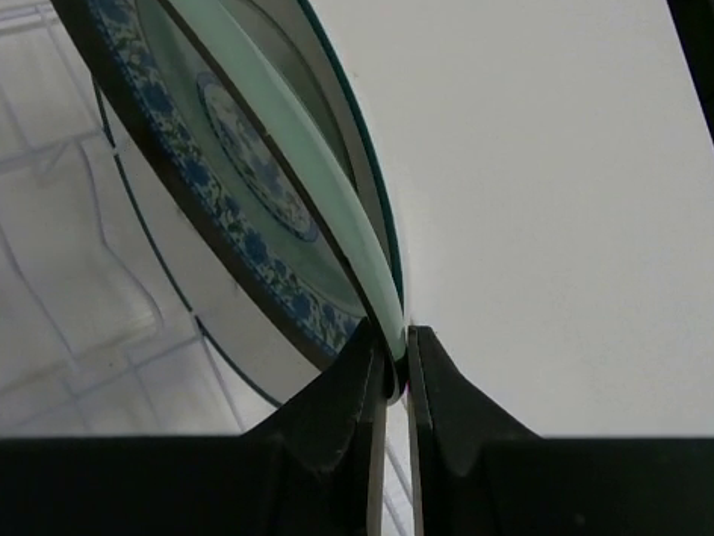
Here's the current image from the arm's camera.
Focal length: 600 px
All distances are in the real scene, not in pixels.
The Euclidean distance from point (233,514) to point (664,427) measures 484 mm.
The distance of point (164,418) from point (542,176) is about 290 mm.
Of point (233,514) and point (664,427), the one sitting further away is point (664,427).
Point (492,274) lies at a distance from point (636,380) of about 150 mm.
